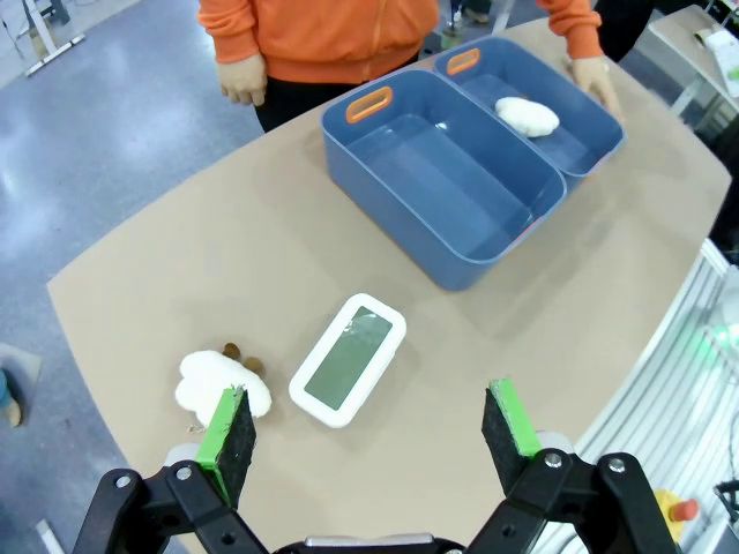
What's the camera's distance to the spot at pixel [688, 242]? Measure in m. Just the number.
0.579
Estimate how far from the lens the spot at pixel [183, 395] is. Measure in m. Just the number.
0.397
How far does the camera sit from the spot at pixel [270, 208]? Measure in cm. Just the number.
53.6
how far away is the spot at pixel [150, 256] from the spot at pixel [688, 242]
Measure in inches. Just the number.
33.4
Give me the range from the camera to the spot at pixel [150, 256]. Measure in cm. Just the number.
49.5
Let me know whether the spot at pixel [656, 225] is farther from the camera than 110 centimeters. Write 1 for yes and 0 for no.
0
